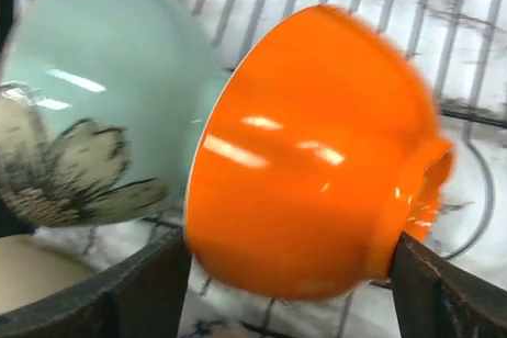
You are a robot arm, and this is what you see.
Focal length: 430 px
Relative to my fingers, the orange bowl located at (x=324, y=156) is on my right.
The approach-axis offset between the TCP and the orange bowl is 0.8cm.
